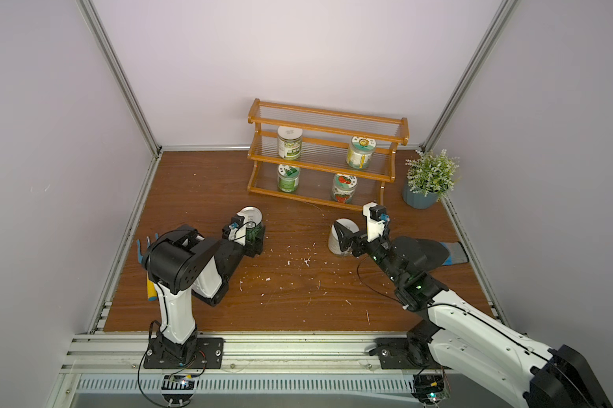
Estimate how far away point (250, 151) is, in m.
0.99
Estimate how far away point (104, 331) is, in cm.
80.0
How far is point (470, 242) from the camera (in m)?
1.00
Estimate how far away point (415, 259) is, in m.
0.59
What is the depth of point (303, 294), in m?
0.85
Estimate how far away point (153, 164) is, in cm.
125.5
